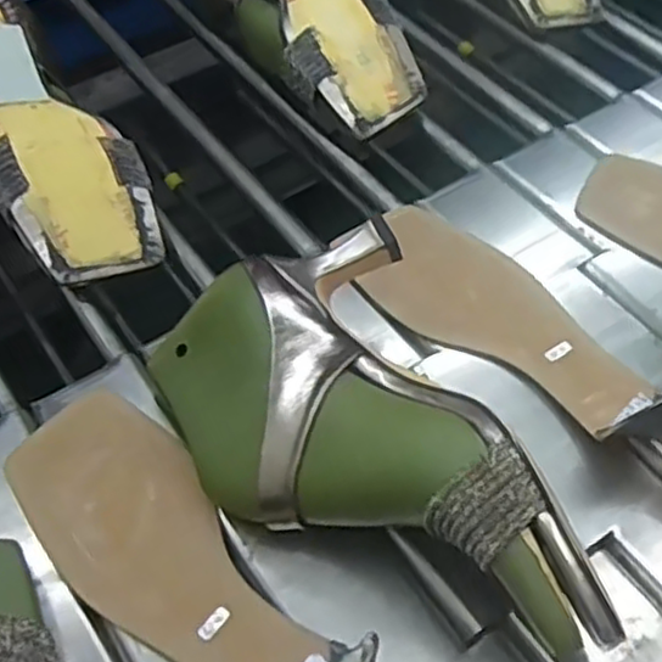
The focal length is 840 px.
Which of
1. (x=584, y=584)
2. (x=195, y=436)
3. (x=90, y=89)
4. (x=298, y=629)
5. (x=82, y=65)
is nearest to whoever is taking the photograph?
(x=584, y=584)

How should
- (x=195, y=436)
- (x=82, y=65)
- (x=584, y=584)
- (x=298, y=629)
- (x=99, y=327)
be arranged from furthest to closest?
(x=82, y=65) > (x=99, y=327) > (x=195, y=436) > (x=298, y=629) > (x=584, y=584)

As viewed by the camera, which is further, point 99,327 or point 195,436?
point 99,327

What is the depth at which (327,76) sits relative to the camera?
543 millimetres

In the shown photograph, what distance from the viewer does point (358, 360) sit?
1.230 ft

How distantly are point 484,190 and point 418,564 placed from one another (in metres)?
0.25

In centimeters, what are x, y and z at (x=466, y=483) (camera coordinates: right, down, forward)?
(5.1, 5.7, 31.4)

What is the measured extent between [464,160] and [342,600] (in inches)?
11.99

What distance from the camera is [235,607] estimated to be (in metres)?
0.35

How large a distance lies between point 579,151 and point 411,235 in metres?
0.15

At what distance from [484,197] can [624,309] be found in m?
0.11

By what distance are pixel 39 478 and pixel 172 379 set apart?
8.0cm

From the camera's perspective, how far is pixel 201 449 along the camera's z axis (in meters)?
0.38

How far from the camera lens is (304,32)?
545 millimetres

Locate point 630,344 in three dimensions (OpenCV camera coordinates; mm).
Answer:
(161, 8, 454)

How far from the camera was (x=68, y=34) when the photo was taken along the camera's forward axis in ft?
2.44

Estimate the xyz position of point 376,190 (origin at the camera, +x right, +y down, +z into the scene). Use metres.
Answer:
(0.029, -0.089, 0.532)

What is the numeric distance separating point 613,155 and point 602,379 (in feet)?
0.61

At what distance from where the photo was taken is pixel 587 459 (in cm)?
41.6

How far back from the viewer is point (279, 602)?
0.36 metres

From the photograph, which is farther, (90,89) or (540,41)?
(90,89)

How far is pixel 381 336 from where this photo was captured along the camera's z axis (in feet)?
1.49

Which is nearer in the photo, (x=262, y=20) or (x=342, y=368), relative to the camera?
(x=342, y=368)
